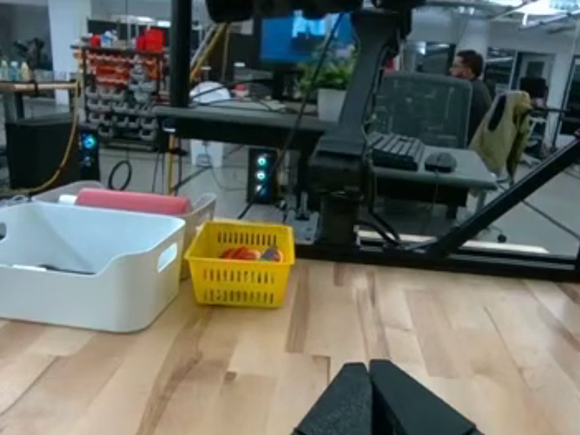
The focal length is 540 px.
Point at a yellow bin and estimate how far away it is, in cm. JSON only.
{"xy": [240, 285], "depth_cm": 56.8}
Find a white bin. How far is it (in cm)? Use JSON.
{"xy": [65, 285], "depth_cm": 48.3}
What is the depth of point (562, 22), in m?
3.73
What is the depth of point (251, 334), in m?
0.52
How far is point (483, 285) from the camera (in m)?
0.71
